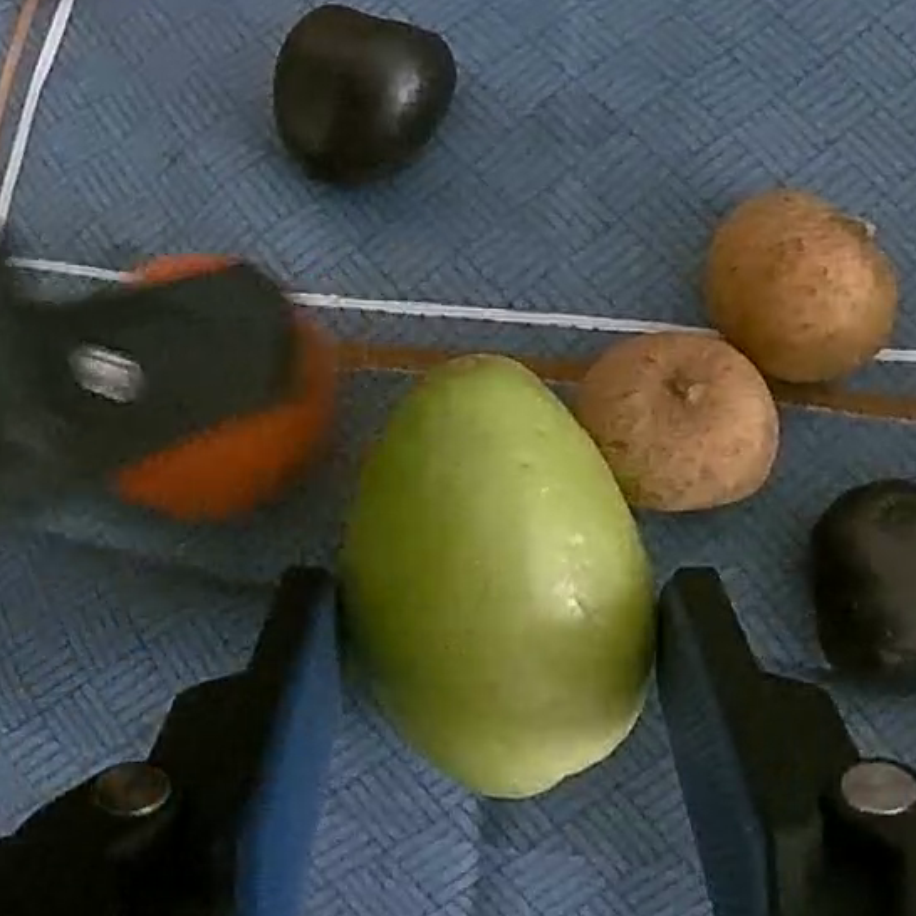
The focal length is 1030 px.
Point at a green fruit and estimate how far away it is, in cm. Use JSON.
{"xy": [499, 584], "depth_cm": 10.6}
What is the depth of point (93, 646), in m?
0.151
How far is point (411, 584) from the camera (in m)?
0.110
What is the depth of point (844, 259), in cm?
12.6
